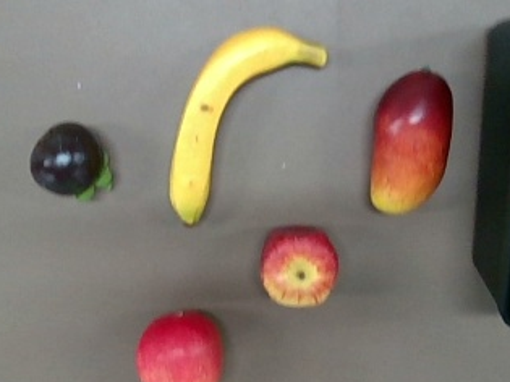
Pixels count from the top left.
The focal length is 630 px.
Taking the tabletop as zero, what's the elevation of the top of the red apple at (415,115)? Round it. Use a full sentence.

Measured up from the tabletop, the highest point of the red apple at (415,115) is at 2 inches.

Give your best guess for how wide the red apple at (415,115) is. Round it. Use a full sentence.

The red apple at (415,115) has a width of 2 inches.

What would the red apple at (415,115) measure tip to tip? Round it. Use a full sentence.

At full length, the red apple at (415,115) measures close to 5 inches.

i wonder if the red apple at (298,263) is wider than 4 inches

nope

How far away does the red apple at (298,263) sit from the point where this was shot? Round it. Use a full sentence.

Seen from the camera, the red apple at (298,263) lies at a depth of 20 inches.

